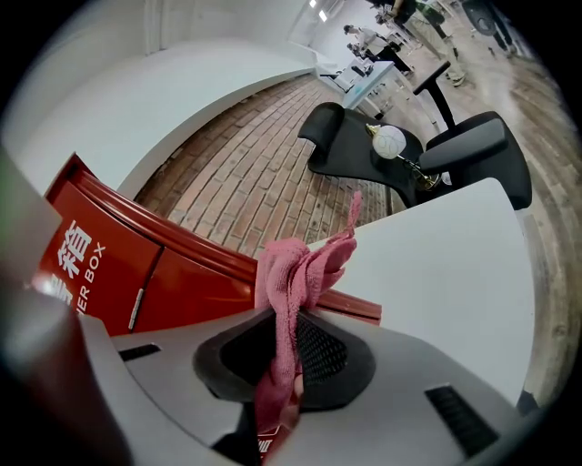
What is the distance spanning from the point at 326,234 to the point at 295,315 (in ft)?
1.946

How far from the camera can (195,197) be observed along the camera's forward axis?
1.460ft

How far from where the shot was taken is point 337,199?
749mm

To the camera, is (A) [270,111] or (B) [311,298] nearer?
(B) [311,298]

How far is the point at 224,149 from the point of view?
531 millimetres

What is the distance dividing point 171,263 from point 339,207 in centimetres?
78.0

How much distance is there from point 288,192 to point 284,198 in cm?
4.5

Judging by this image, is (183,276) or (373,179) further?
(373,179)

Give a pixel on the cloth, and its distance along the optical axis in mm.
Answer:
(296, 274), 102 mm

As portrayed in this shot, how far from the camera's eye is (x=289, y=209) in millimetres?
599

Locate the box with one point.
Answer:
(137, 265)

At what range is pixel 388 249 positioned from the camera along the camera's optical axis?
0.776ft

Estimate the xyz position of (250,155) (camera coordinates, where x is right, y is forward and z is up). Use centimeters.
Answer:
(-18.2, 58.2, 39.0)

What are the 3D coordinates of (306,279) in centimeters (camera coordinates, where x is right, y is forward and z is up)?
(1.3, 10.2, -3.3)

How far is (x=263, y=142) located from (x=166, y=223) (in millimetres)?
723

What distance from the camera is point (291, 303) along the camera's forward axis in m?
0.098

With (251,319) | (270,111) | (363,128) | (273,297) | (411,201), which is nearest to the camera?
(251,319)

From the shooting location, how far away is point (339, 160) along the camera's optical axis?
22.37 inches

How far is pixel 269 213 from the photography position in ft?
1.822
